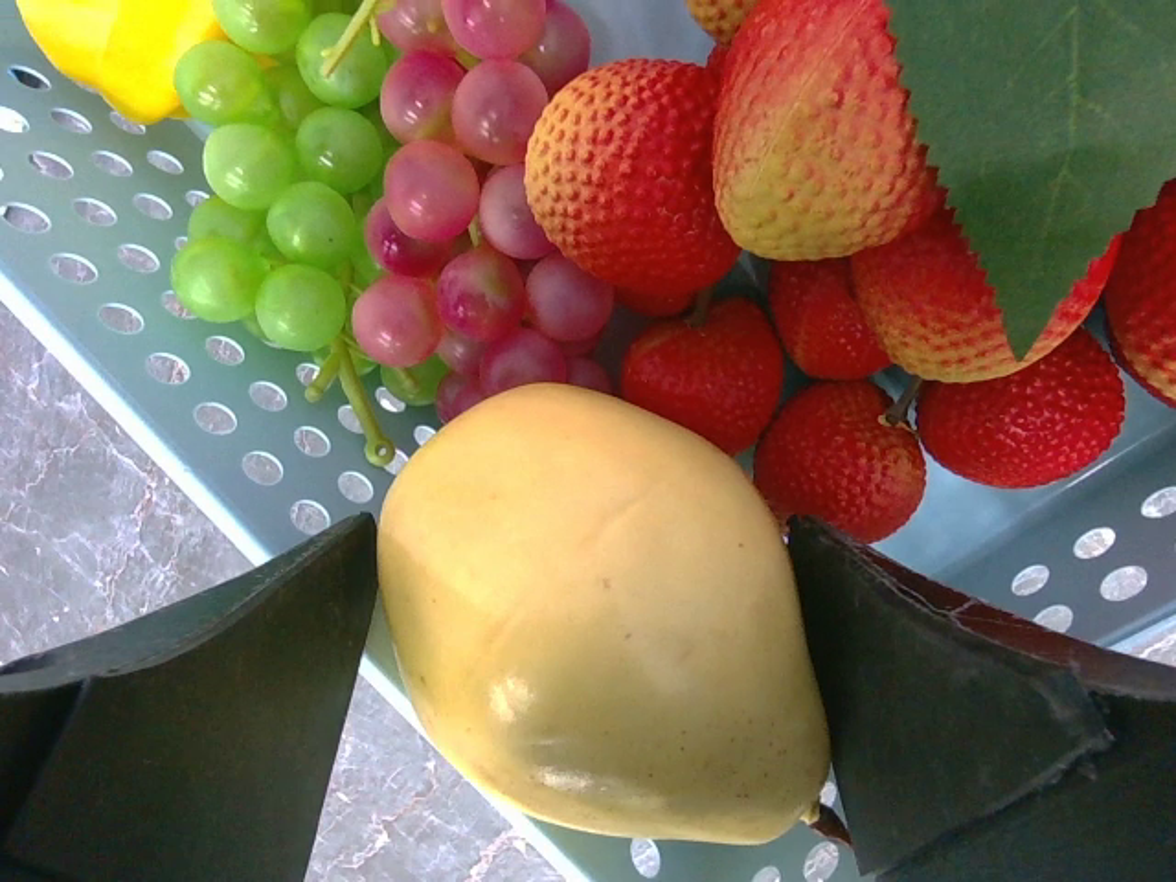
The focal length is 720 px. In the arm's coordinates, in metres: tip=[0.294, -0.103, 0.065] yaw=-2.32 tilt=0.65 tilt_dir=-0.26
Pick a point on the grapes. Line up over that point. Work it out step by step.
Grapes: at (368, 201)
Spot straight below the gripper: (579, 524)
Offset right in the picture ≈ -0.051 m
Offset up in the picture ≈ 0.064 m
Picture right, in the arm's axes = (cos(yaw), sin(yaw)) = (cos(-2.32), sin(-2.32)) = (-0.681, -0.732)
Picture up, in the arm's axes = (-sin(yaw), cos(yaw)) = (0.732, -0.681)
Move = offset right · picture right + offset up · picture up = -0.051 · (-0.681, -0.732) + 0.064 · (0.732, -0.681) = (0.082, -0.006) m
Target = tip + move = (0.294, -0.103) + (0.082, -0.006) = (0.376, -0.109) m
Length of the move = √(0.082² + (-0.006)²) = 0.082 m
Lined up before moving (within 0.02 m)? 0.082 ≥ 0.02, so no
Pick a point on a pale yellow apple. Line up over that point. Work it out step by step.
Pale yellow apple: at (588, 554)
Spot straight below the gripper: (579, 524)
Offset right in the picture ≈ 0.017 m
Offset up in the picture ≈ 0.016 m, after correcting for the viewing angle (in raw pixels, the point is below the landing spot)
Picture right, in the arm's axes = (cos(yaw), sin(yaw)) = (cos(-2.32), sin(-2.32)) = (-0.681, -0.732)
Picture up, in the arm's axes = (-sin(yaw), cos(yaw)) = (0.732, -0.681)
Move = offset right · picture right + offset up · picture up = 0.017 · (-0.681, -0.732) + 0.016 · (0.732, -0.681) = (0.000, -0.023) m
Target = tip + move = (0.294, -0.103) + (0.000, -0.023) = (0.294, -0.126) m
Length of the move = √(0.000² + (-0.023)²) = 0.023 m
Lined up before moving (within 0.02 m)? 0.023 ≥ 0.02, so no
